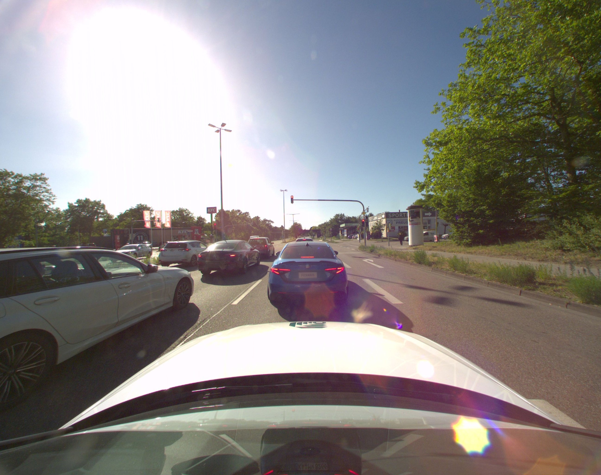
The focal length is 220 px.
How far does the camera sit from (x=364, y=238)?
6082 cm

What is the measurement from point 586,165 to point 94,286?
18.4 meters

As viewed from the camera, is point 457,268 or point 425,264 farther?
point 425,264

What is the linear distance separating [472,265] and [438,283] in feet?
10.1

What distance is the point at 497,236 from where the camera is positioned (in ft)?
46.2

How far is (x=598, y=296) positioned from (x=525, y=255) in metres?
7.31

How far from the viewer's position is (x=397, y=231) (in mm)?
54971

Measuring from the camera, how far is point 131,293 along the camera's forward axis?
3461 millimetres

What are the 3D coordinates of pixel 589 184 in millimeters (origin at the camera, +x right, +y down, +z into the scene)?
(13007, -2307, 10279)

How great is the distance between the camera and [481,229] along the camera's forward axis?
1418 cm

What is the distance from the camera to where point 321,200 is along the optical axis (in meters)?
24.9

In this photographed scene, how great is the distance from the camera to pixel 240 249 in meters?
9.71

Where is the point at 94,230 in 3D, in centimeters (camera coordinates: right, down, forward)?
(-7191, -203, 7703)

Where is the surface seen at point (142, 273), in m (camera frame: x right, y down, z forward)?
(-2.73, 0.62, 3.78)

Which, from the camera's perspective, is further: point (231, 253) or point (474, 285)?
point (231, 253)

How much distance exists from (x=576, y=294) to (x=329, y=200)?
827 inches

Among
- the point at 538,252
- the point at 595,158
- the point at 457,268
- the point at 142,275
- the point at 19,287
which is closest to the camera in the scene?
the point at 19,287

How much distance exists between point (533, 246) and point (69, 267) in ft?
55.6

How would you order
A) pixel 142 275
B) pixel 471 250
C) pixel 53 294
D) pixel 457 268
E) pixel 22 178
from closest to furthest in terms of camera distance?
pixel 53 294 → pixel 142 275 → pixel 457 268 → pixel 471 250 → pixel 22 178

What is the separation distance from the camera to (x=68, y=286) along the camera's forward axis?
2.66 m

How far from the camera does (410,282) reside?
24.4 feet

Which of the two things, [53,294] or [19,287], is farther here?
[53,294]

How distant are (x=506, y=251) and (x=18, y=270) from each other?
644 inches
